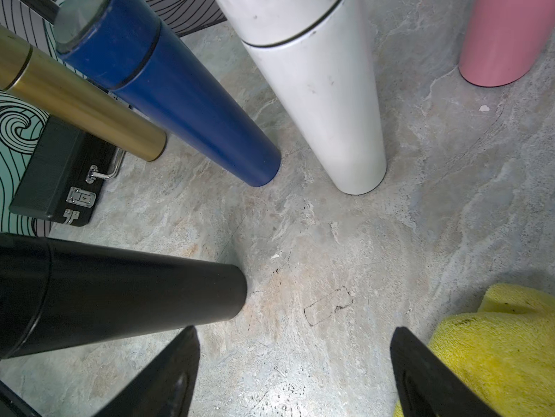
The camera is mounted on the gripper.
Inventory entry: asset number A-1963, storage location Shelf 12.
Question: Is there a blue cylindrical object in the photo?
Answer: Yes, there is a blue cylindrical object in the photo.

Question: what is distance of the fluffy yellow microfibre cloth at <518, 345> to the camera
Measure in m. Just the number.
Answer: 0.147

Question: Tell me if point <305, 251> is nearer to the camera than 0.4 metres. True or false?
Answer: true

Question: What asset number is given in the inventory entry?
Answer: A-1963

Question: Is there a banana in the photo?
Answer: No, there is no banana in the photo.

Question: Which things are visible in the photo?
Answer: The photo shows gold, blue, white, black and pink cylindrical objects, a dark box with a metal latch, a yellow cloth, patterned material and the dark tips of a gripper on a grey surface.

